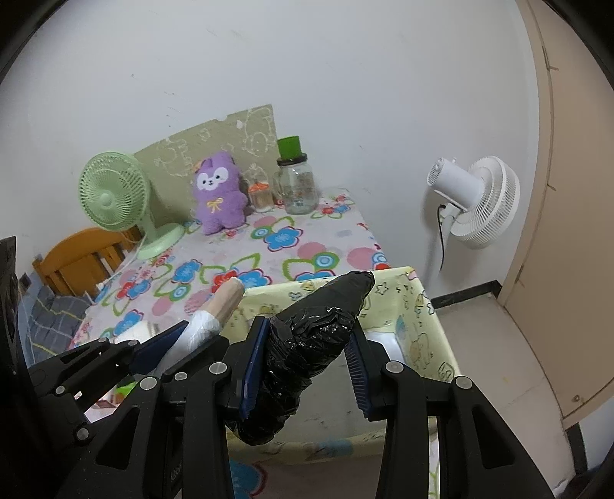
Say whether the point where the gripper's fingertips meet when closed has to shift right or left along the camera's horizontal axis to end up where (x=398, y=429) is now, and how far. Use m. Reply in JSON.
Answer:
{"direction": "right", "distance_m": 0.025}

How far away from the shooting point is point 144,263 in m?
0.55

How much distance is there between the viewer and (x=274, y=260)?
1.447 ft

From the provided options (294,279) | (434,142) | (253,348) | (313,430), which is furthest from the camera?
(434,142)

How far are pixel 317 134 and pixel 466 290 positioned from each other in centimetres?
108.2

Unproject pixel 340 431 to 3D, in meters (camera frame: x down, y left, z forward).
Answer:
(0.155, -0.032, 0.176)

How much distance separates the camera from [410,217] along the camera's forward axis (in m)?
0.76

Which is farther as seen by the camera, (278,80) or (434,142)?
(434,142)

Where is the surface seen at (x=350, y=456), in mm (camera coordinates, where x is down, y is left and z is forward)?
(115, -27, 104)

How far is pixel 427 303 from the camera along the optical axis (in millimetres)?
180

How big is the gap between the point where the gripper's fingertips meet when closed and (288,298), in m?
0.11

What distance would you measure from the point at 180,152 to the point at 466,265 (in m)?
1.24

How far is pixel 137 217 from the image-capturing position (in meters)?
0.49

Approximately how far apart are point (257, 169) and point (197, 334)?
60.6cm

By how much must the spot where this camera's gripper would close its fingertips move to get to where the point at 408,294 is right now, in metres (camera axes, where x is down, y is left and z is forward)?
(-0.006, -0.100, 0.086)

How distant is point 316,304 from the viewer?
0.12m

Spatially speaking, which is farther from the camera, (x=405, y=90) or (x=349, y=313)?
(x=405, y=90)

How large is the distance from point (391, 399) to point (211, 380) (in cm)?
6.2

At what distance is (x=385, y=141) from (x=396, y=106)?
0.12 m

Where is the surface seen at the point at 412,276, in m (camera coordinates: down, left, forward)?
(0.013, -0.103, 0.210)

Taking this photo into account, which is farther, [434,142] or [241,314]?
[434,142]

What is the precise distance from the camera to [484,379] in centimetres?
74.3

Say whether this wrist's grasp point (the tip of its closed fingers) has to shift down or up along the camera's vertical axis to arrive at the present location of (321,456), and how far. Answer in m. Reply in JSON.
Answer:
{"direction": "down", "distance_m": 0.079}

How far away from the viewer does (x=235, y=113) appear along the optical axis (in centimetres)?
53.8

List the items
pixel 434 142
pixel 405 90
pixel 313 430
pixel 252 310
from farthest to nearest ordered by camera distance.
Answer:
1. pixel 434 142
2. pixel 405 90
3. pixel 252 310
4. pixel 313 430

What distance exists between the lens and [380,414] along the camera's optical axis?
0.212ft

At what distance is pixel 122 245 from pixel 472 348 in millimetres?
1613
